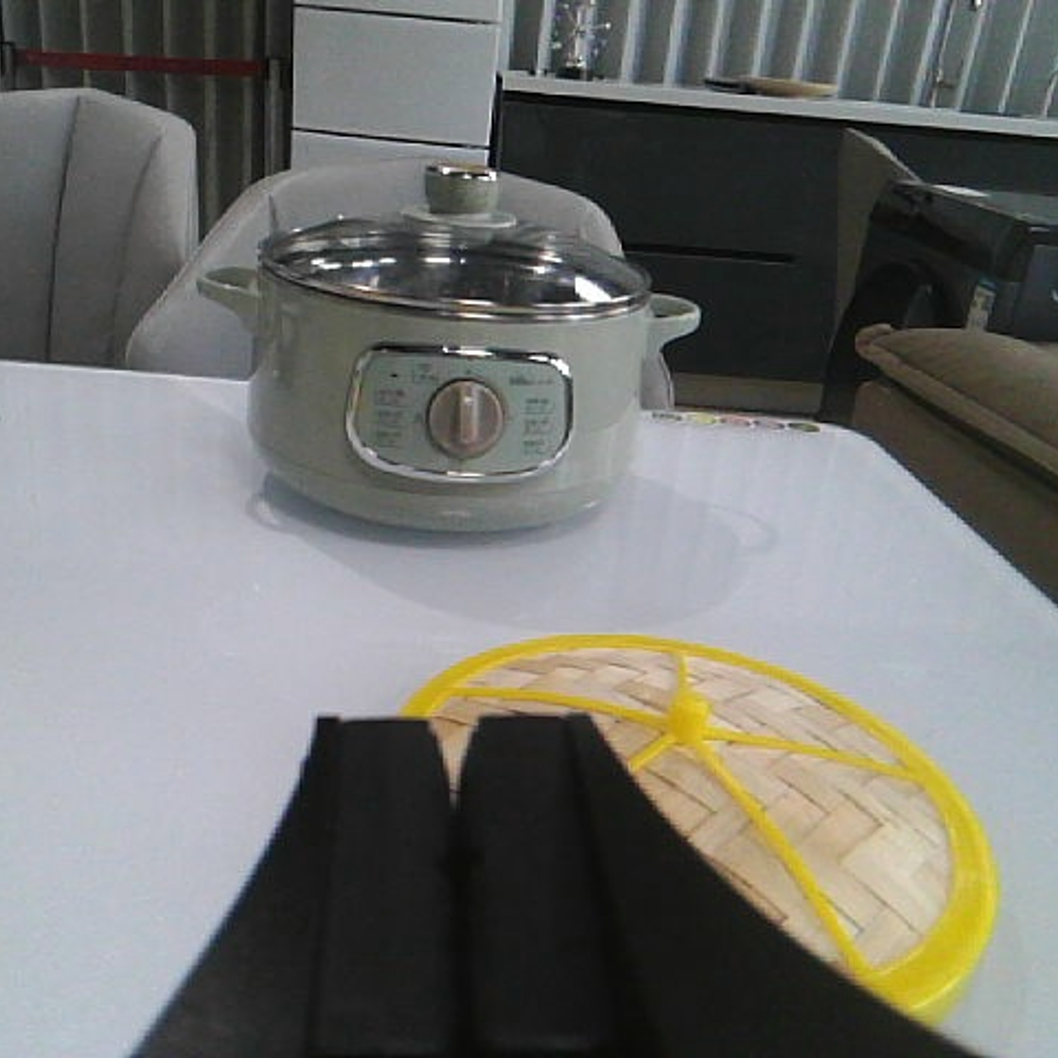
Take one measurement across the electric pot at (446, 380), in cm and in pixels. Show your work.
Real size ≈ 18.1 cm
Edges: (448, 223), (448, 527)
Size in pixels = 527 - 223 = 304 px
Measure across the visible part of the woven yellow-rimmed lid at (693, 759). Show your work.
Real size ≈ 21.0 cm
Edges: (489, 653), (993, 916)
Size in pixels = √((993 - 489)² + (916 - 653)²) = 568 px
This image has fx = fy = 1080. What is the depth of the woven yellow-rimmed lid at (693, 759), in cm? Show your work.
Distance from the camera = focal length · real size / size in pixels = 1080 · 21.0 / 568 = 39.9 cm
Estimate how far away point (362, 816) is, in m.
0.096
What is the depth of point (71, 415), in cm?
77.2
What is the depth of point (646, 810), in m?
0.096
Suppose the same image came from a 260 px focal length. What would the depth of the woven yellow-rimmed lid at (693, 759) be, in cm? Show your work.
Distance from the camera = focal length · real size / size in pixels = 260 · 21.0 / 568 = 9.6 cm
